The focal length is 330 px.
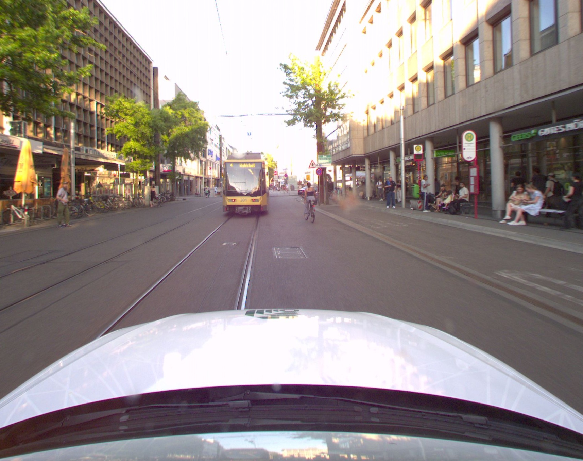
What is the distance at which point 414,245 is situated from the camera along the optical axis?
876 centimetres

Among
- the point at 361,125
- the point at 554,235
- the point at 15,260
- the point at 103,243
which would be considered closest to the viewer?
the point at 15,260

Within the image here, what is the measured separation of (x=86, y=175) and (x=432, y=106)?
2541 centimetres

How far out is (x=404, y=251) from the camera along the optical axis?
8.06 meters

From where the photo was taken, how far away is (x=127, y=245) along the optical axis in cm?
905

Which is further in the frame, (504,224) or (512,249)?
(504,224)

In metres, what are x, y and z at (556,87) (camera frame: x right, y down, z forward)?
(7.67, -4.12, 9.70)

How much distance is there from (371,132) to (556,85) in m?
16.7

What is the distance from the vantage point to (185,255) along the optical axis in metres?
7.64

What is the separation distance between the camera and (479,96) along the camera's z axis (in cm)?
1298

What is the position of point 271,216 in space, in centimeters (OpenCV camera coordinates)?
(-105, -74, 1686)

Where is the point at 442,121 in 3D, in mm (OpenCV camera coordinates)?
(7150, -5160, 15755)

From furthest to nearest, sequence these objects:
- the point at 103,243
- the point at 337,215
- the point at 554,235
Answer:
the point at 337,215
the point at 103,243
the point at 554,235

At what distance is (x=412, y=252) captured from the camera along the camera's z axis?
796cm

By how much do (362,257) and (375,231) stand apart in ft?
13.8

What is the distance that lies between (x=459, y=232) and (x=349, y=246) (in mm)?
4096

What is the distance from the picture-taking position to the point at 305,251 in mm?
7859

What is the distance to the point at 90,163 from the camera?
2359 centimetres

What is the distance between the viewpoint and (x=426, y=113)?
55.8 feet

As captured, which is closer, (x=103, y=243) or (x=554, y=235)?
(x=554, y=235)

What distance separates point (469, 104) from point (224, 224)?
11.3m

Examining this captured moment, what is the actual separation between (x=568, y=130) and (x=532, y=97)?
148 centimetres
